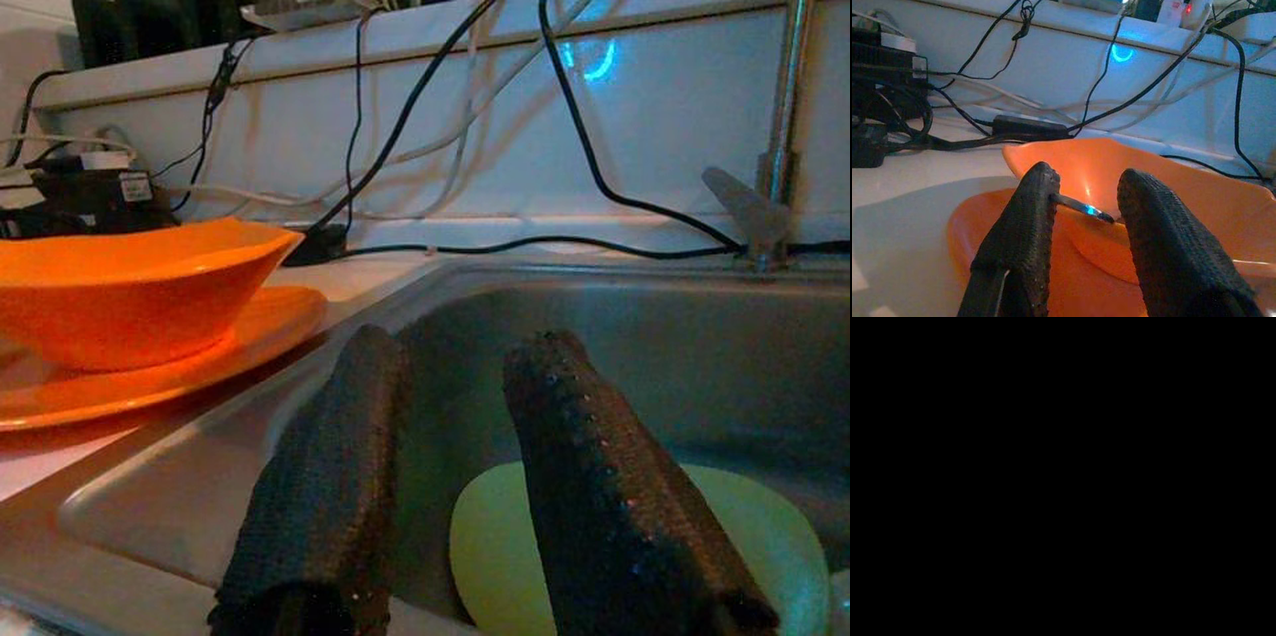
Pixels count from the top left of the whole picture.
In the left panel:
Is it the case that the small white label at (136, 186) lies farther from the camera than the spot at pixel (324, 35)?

Yep.

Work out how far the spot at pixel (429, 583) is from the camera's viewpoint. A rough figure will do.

35 cm.

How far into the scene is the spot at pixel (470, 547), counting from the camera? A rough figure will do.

37 cm.

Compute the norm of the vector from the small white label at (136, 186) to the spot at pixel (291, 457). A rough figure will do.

70 cm.

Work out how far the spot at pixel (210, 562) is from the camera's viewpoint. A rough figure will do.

14 cm.

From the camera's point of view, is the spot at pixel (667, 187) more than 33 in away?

Nope.

